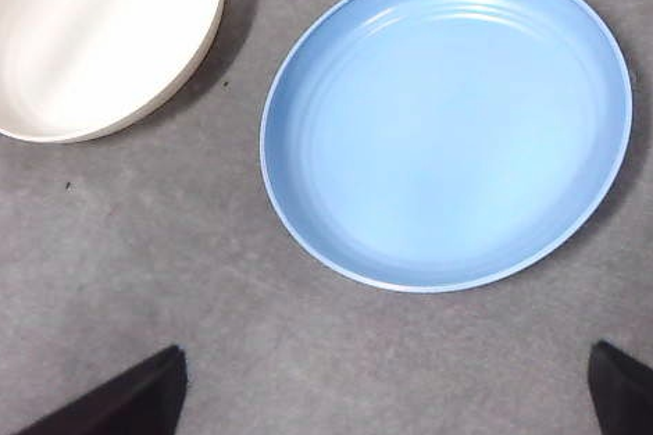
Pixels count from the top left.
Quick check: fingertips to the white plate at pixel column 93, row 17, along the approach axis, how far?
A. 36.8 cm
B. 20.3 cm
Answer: A.
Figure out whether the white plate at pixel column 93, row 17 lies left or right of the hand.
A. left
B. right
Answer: A.
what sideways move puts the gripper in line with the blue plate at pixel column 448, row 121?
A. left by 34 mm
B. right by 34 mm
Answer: B.
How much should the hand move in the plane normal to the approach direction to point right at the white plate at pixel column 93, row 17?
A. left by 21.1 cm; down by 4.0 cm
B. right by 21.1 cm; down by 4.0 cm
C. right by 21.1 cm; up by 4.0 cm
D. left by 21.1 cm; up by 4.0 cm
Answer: D.
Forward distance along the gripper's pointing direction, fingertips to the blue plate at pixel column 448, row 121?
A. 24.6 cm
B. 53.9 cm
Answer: A.
